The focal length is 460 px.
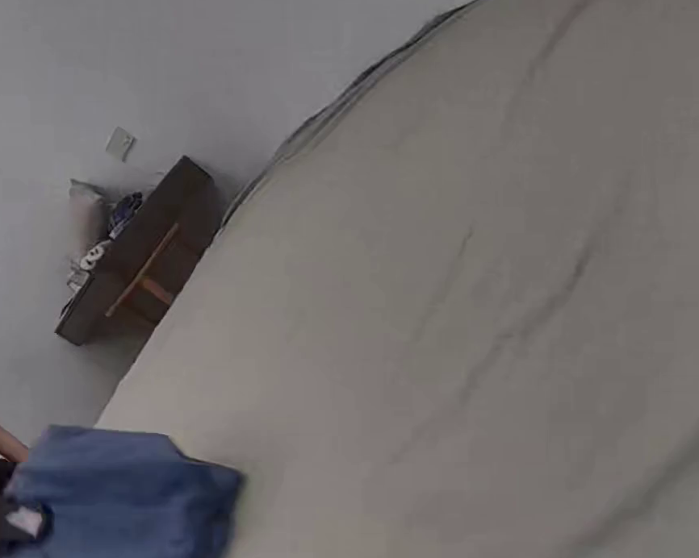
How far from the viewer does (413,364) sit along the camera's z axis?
30.6cm

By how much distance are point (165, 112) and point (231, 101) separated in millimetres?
282

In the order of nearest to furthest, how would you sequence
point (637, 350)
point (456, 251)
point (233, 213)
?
1. point (637, 350)
2. point (456, 251)
3. point (233, 213)

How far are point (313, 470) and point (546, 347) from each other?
17.4cm

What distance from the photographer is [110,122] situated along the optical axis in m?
1.666

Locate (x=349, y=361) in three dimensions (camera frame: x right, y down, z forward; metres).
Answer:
(0.001, 0.065, 0.362)

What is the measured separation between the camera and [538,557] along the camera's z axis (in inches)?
6.22

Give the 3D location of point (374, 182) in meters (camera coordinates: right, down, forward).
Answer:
(0.036, -0.128, 0.614)

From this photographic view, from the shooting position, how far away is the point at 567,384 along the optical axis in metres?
0.213

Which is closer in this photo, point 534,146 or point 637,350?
point 637,350

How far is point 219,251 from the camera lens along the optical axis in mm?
1110

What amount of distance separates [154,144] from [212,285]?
1.093m

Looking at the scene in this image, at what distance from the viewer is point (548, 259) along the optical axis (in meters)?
0.286

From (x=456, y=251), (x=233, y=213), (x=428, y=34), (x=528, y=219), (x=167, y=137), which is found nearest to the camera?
(x=528, y=219)

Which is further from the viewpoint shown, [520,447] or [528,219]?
[528,219]

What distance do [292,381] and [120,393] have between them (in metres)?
0.719

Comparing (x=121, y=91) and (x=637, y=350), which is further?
(x=121, y=91)

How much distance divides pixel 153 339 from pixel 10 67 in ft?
4.899

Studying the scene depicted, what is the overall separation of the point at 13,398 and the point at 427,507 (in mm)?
2247

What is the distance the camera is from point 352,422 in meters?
0.306

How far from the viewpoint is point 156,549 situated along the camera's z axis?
271 millimetres

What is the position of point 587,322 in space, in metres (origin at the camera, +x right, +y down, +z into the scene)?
(0.128, 0.015, 0.231)

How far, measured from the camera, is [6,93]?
5.272 feet
